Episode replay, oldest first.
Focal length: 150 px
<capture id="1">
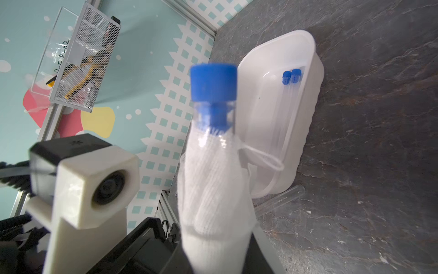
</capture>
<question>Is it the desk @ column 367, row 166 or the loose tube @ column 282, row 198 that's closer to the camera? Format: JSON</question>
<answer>{"answer": "desk"}</answer>
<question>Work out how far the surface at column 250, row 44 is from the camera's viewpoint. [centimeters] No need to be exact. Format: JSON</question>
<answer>{"answer_cm": 44}</answer>
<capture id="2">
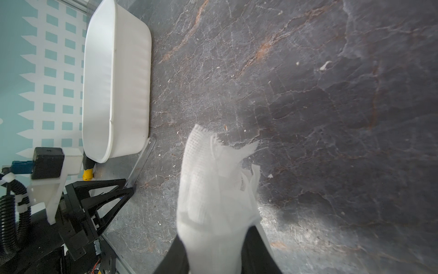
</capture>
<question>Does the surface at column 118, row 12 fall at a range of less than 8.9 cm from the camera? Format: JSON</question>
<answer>{"answer": false}</answer>
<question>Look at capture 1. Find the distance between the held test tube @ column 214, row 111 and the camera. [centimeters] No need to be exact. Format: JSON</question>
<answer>{"answer_cm": 5}</answer>
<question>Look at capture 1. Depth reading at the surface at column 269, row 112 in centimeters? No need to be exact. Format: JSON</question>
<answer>{"answer_cm": 31}</answer>
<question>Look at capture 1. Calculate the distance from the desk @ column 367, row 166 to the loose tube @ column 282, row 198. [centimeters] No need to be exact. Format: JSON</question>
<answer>{"answer_cm": 12}</answer>
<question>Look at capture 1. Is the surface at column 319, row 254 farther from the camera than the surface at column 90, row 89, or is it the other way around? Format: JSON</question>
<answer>{"answer": "surface at column 90, row 89"}</answer>
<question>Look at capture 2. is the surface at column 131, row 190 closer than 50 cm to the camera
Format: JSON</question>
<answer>{"answer": true}</answer>
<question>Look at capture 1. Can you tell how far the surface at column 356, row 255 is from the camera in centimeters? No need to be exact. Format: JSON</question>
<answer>{"answer_cm": 17}</answer>
